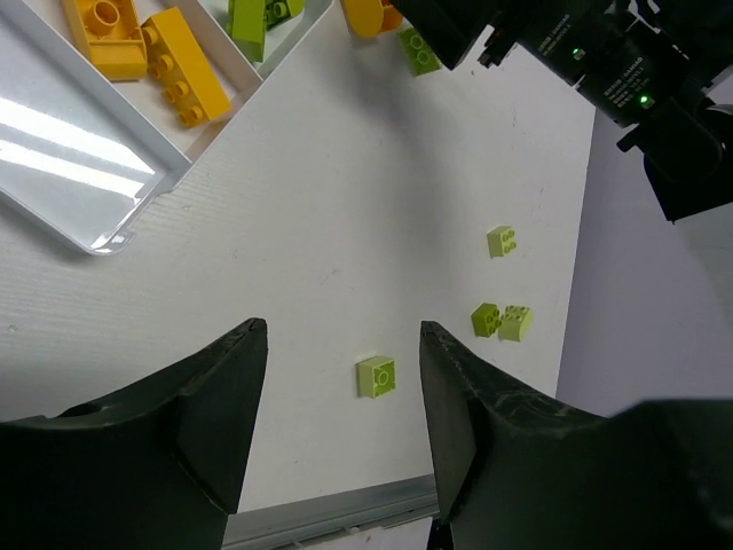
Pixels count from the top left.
Along the camera's left-right direction, which way would the orange lego @ [179, 65] have to move to get farther from the green brick @ [378, 375]: right or left?
(1) right
(2) left
Answer:
2
In the camera image, which one lacks the other on its right side: the orange lego @ [179, 65] or the green brick @ [378, 375]?
(1) the green brick
(2) the orange lego
Answer:
1
Reading the photo as a north-up map, which of the orange lego @ [179, 65] or the green brick @ [378, 375] would you reach first when walking in from its southern edge?
(1) the orange lego
(2) the green brick
Answer:
2
